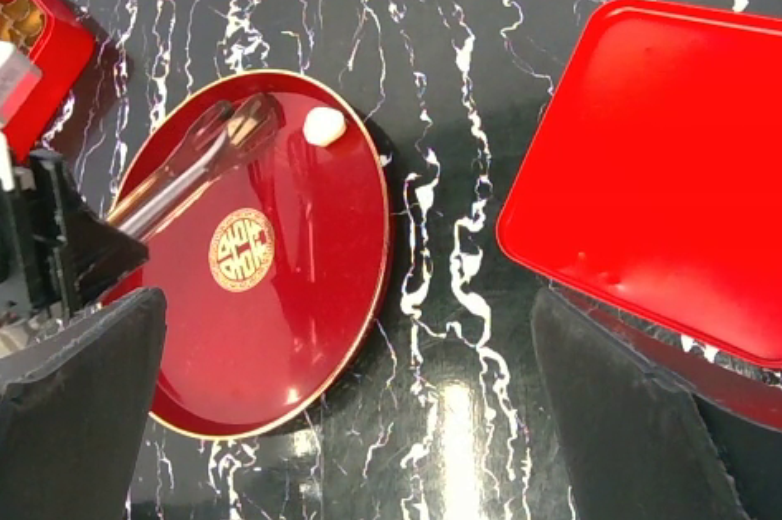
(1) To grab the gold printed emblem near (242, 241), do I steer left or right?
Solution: left
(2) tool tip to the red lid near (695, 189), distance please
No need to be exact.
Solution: 31 cm
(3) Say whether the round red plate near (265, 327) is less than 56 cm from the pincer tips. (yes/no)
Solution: yes
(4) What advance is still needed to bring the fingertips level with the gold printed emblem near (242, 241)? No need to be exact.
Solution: 26 cm
